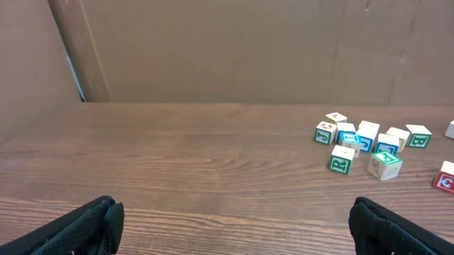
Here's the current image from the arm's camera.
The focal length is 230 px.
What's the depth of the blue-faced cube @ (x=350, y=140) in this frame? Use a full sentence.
The blue-faced cube @ (x=350, y=140) appears at a camera distance of 38.3 cm.
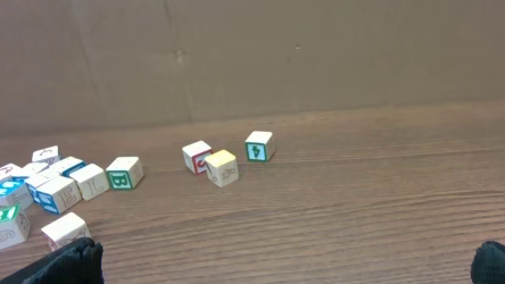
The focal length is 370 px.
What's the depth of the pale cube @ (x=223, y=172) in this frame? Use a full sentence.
The pale cube @ (x=223, y=172) appears at a camera distance of 44.9 cm.
